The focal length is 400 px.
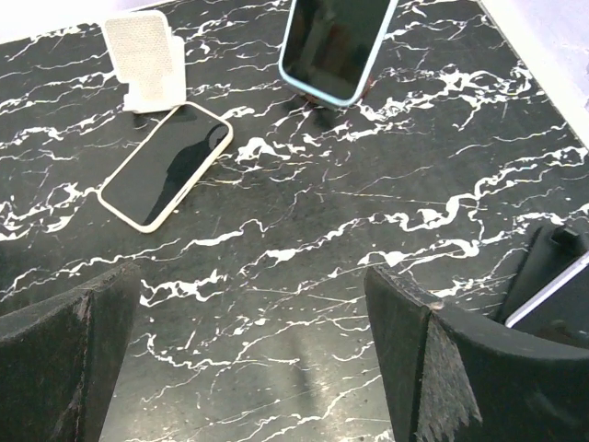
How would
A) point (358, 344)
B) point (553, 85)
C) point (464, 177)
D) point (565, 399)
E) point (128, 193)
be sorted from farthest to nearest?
point (553, 85) > point (464, 177) > point (128, 193) > point (358, 344) > point (565, 399)

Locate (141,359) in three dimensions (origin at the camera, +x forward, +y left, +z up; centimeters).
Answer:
(35.2, 13.9, -12.5)

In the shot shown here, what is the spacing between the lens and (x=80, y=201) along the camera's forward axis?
40.9 cm

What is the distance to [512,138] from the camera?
45.8 centimetres

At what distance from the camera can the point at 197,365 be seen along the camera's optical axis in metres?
0.35

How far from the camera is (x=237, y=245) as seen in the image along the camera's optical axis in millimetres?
397

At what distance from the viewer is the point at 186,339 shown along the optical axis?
0.36 meters

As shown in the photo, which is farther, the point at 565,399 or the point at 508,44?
the point at 508,44

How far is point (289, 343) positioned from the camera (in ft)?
1.19

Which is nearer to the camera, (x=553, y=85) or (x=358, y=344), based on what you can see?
(x=358, y=344)

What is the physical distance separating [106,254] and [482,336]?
0.38 meters

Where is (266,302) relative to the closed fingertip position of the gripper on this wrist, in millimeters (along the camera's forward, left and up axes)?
(228, 11, -58)

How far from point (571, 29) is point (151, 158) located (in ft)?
1.59

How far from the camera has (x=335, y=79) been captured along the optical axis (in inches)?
15.02

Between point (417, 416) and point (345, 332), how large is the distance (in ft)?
0.89

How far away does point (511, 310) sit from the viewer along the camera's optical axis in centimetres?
37.4

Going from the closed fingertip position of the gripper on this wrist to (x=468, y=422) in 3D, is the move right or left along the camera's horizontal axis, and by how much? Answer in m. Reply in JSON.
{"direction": "right", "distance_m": 0.050}

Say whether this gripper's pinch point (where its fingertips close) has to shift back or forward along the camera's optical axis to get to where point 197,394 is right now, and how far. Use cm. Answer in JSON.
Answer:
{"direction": "forward", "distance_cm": 19.4}

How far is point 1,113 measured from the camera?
449mm

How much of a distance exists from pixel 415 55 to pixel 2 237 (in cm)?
51.2

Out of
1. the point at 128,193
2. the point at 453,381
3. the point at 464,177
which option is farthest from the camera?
the point at 464,177

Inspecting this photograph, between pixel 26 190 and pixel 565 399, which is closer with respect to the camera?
pixel 565 399

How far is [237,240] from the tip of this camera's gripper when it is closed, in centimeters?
25.4

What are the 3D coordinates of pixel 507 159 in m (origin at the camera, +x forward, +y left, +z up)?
(0.447, -0.231, 0.067)

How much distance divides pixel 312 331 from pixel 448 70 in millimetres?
353

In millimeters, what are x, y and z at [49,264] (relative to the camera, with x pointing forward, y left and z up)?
(382, 245, -44)

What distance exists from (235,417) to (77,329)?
0.914 ft
